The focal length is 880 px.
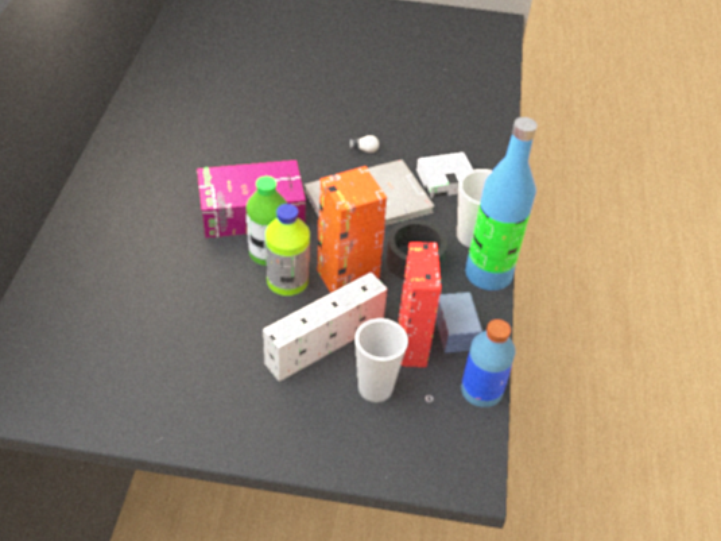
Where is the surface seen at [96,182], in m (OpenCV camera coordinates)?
(-0.456, -0.151, 1.514)

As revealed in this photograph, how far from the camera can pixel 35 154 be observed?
4.513 feet

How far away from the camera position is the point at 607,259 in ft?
9.100

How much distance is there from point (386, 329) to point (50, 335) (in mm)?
500

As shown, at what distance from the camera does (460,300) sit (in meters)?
1.321

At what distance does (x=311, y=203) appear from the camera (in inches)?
59.37

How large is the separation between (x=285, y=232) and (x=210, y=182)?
22.0cm

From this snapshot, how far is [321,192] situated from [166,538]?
45.93 inches

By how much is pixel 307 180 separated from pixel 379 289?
13.77 inches

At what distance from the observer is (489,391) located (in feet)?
4.002

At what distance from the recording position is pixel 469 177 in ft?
4.666

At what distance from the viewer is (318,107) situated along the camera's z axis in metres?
1.689

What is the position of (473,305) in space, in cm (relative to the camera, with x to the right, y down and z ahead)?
(17.0, 5.3, 131.6)

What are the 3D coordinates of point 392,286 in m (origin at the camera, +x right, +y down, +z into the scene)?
(0.051, 0.026, 1.391)

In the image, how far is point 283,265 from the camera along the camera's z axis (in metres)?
1.315

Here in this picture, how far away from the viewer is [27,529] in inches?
61.10

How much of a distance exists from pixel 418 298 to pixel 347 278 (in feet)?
0.621

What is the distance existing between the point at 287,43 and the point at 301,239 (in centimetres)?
68.3
